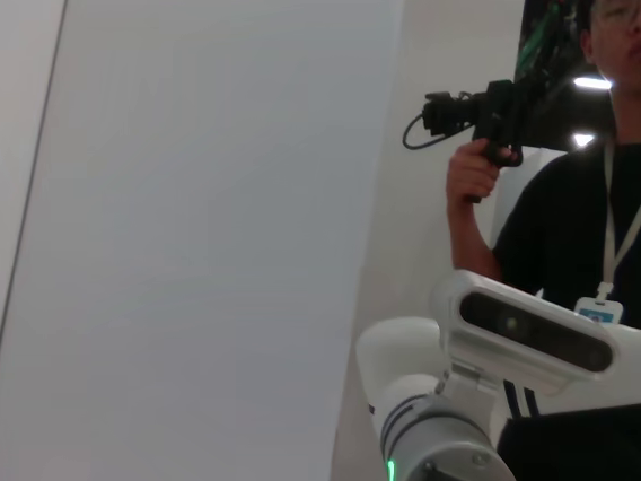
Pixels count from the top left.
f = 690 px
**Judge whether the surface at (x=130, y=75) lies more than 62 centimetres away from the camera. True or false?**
True.

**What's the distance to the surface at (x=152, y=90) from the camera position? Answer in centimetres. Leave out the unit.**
78.6

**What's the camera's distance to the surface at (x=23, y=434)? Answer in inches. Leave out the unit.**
30.2

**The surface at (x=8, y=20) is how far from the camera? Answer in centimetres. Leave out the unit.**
67.7

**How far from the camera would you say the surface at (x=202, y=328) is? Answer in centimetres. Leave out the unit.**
77.4

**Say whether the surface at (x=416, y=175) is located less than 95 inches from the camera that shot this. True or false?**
True.

